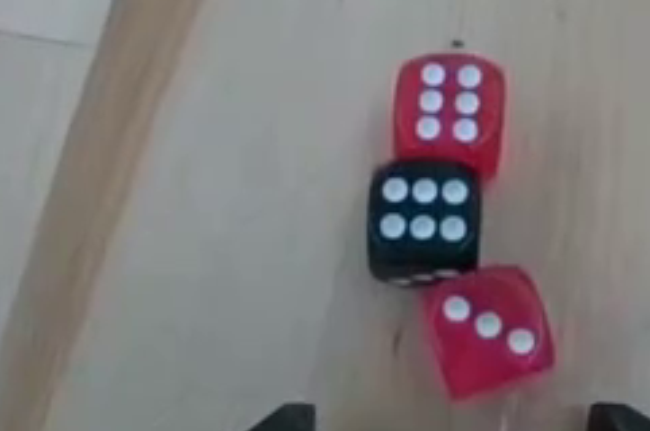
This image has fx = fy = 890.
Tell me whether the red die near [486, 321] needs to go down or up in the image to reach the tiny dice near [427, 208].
Up
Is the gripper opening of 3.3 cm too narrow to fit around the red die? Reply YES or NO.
NO
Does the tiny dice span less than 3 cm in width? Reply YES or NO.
YES
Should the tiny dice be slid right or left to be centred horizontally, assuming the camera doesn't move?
Left
